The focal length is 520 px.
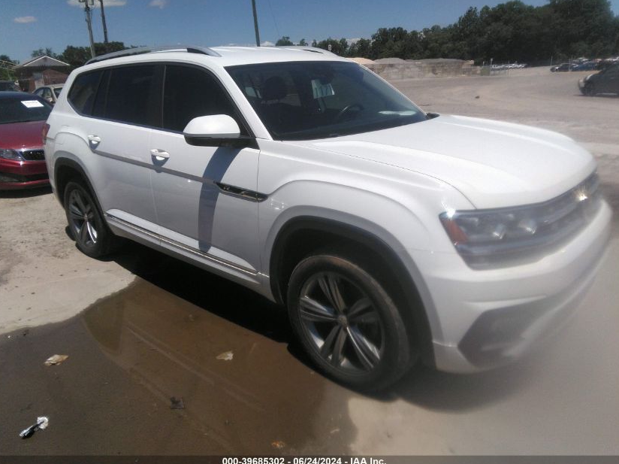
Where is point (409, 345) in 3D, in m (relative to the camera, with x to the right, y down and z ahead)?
(0.49, 0.56, 2.60)

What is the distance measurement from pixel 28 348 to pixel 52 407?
2.79 feet

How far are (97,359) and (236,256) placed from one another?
1185 millimetres

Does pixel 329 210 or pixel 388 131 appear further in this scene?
pixel 388 131

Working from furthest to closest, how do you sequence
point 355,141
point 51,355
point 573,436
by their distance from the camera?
point 51,355 → point 355,141 → point 573,436

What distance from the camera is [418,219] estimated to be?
240cm

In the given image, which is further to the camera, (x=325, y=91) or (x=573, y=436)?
(x=325, y=91)

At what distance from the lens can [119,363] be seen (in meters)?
3.43

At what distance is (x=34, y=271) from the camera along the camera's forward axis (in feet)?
16.5

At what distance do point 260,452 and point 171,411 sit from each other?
623 millimetres

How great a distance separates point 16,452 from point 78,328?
134 centimetres

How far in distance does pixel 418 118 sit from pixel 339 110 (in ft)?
1.96

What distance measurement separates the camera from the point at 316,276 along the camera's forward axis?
2.91 meters

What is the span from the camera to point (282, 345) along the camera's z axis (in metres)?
3.57

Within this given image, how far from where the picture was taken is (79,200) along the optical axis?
5.01m

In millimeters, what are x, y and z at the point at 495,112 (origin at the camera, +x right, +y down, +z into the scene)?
(5555, -3569, 15650)

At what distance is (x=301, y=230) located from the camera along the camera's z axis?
2881mm

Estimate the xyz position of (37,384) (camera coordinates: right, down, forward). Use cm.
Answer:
(-169, 95, 326)

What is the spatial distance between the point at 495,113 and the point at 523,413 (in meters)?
14.1

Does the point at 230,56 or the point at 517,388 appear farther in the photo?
the point at 230,56

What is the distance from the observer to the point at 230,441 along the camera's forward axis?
106 inches

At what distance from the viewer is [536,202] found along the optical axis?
8.06 ft

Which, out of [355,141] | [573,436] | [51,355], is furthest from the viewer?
[51,355]
